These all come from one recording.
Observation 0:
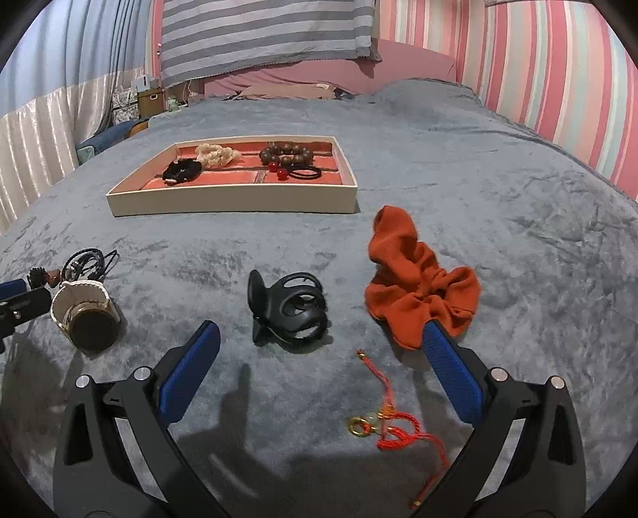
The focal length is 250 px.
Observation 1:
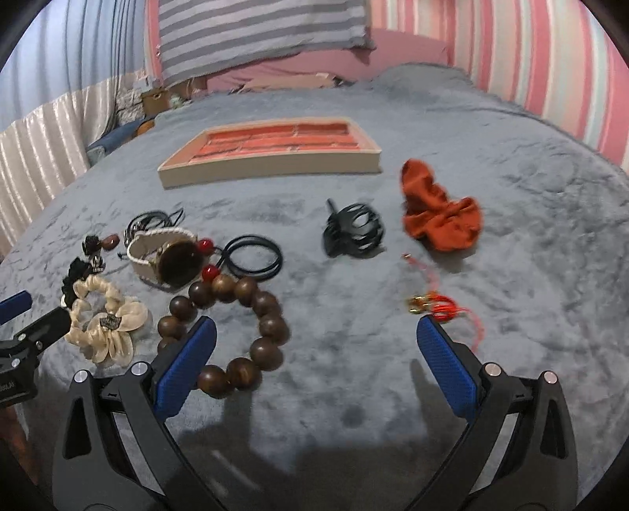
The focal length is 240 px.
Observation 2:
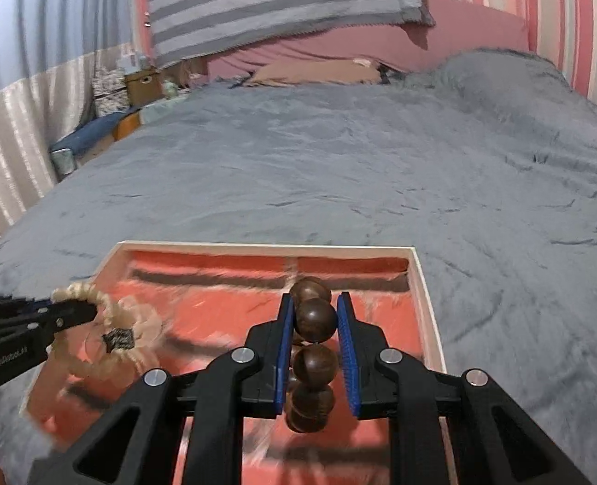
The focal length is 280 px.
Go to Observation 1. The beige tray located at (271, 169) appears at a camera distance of 31.3 centimeters.
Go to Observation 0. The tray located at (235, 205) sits 25.7 centimeters from the camera.
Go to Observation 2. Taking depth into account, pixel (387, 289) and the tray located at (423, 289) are 4.7 centimeters apart.
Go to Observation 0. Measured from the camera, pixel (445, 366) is 8.3 centimeters away.
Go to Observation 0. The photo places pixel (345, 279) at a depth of 19.4 centimeters.
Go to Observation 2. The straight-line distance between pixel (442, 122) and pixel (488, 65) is 66.1 centimeters.
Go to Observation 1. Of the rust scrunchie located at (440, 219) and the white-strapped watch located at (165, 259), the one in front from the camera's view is the white-strapped watch.
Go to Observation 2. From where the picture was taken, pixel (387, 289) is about 25.9 centimeters away.
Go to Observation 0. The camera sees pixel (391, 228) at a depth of 15.5 centimeters.
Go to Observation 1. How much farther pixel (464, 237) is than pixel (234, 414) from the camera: 6.4 centimeters.
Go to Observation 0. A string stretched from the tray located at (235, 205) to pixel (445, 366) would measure 24.6 centimeters.
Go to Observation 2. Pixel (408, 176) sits 42.4 centimeters from the camera.
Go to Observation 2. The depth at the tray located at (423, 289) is 21.6 centimeters.
